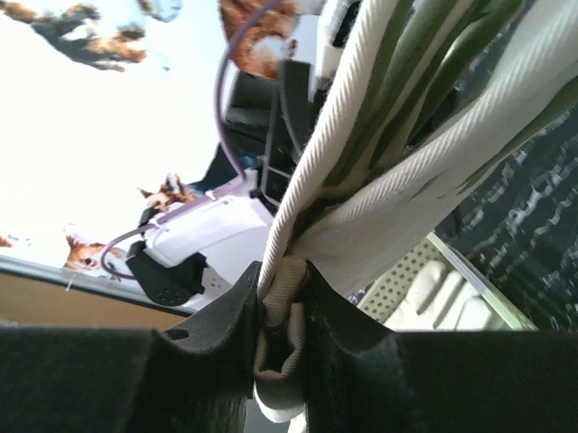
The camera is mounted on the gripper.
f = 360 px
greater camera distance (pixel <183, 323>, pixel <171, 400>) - pixel <183, 323>
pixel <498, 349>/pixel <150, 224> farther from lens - pixel <150, 224>
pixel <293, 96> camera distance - 239 mm
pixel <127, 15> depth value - 649 mm
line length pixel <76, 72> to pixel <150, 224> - 430 mm
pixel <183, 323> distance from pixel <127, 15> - 750 mm
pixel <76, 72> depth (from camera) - 682 mm
